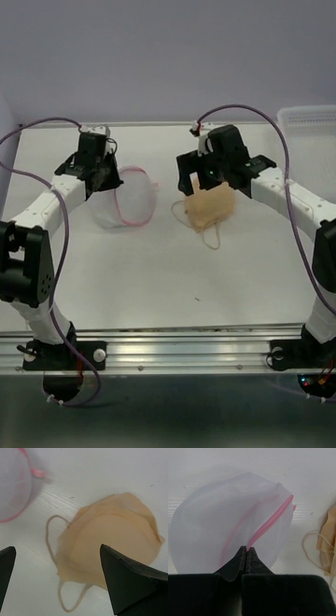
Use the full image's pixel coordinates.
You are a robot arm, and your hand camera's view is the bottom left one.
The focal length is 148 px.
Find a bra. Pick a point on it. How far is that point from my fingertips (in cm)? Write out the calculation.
Where the fingertips would meet: pixel (57, 548), depth ~ 14.9 cm
Bra: pixel (114, 540), depth ~ 22.4 cm
Ahead = object depth - fingertip depth = 22.4 - 14.9 = 7.5 cm
Right of the fingertips ~ 8.3 cm
Down from the fingertips ~ -0.3 cm
Distance = sqrt(ahead**2 + right**2 + down**2) = sqrt(7.5**2 + 8.3**2 + (-0.3)**2) = 11.2 cm
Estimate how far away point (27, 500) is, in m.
0.301
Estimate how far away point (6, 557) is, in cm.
12.5
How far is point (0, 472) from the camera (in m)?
0.301
